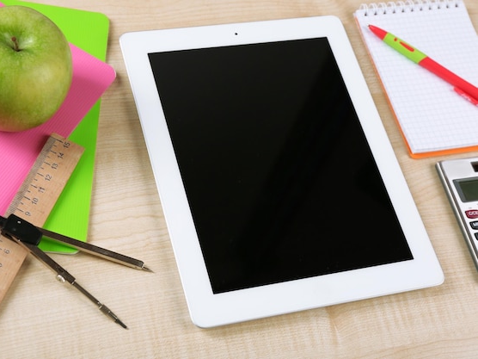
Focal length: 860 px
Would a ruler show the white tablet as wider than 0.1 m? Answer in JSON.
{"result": true}

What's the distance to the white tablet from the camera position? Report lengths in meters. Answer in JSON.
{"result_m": 0.645}

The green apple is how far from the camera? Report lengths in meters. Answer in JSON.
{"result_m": 0.565}

